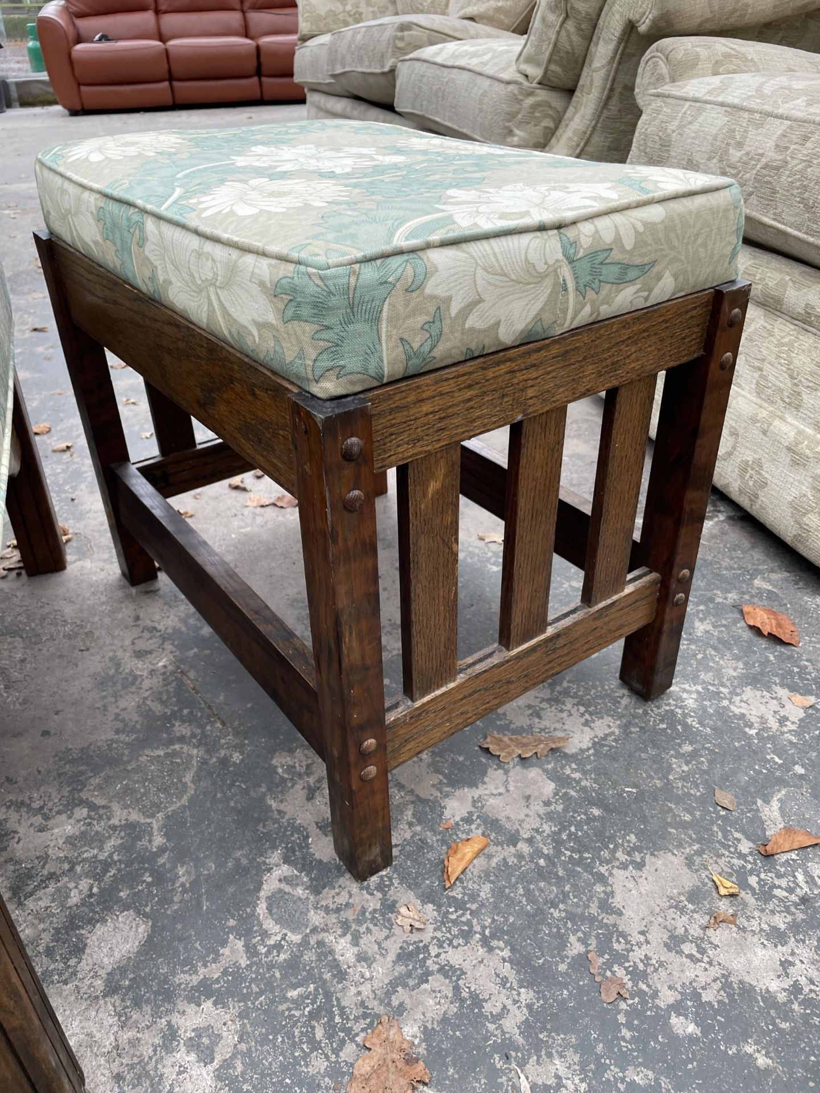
What is the true length of the stool leg at (347, 621), not its size in pixels? In cm, please.
Answer: 37.5
How far into the scene is the stool leg at (347, 621), counting from the camera? In cm, please.
Answer: 87.4
